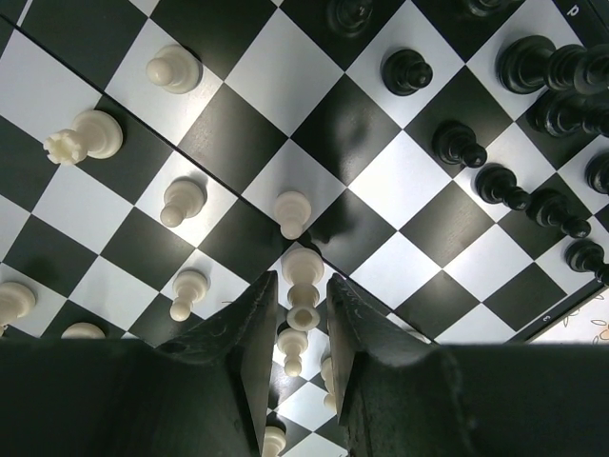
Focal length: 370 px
Compute the depth of point x=343, y=313 in camera coordinates. Measure in cm. Leave out the unit. 10
Pick the nearer of point x=86, y=48 and point x=382, y=279. point x=86, y=48
How far away from the viewer does point x=129, y=178 sit in cm? Leave out the unit. 15
How far is point x=462, y=300 from me, looking through this camera in cm? Leave out the unit. 18
distance camera point x=472, y=250
Measure in cm. Leave out the unit. 17
Camera-to-point x=384, y=310 range in cm? Leave out the unit. 19
